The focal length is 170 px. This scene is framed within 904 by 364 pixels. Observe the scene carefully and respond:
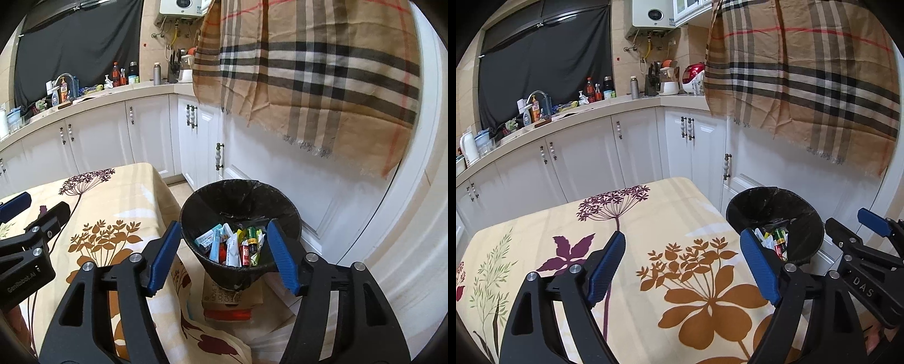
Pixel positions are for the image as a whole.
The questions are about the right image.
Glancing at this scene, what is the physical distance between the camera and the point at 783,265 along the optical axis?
0.072 meters

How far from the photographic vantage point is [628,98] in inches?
53.13

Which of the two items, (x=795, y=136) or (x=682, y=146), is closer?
(x=795, y=136)

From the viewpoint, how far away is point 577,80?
1096 mm

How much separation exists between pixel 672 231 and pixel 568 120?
3.037ft

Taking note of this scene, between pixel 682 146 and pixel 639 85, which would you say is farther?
pixel 639 85

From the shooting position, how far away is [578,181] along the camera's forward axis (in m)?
0.981

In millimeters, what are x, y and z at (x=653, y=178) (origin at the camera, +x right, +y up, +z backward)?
(-223, 71, -1283)

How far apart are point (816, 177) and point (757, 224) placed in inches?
9.32

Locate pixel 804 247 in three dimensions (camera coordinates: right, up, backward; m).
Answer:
(0.320, -0.156, -0.347)

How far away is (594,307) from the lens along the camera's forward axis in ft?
0.516

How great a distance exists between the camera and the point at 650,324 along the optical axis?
146mm

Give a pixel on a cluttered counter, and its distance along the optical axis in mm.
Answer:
[568, 109], 1137 mm

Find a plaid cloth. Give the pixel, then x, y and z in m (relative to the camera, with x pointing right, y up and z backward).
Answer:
(806, 75), at (0.287, 0.259, -0.254)

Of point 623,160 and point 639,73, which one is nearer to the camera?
point 623,160

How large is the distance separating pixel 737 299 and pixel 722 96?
58.8 cm

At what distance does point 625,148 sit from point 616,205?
2.689ft

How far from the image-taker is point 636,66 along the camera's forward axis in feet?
4.084

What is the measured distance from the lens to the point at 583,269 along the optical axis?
0.228ft

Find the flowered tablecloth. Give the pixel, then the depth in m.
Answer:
[652,224], 0.287 m

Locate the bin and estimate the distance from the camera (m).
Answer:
(775, 221), 0.496 m
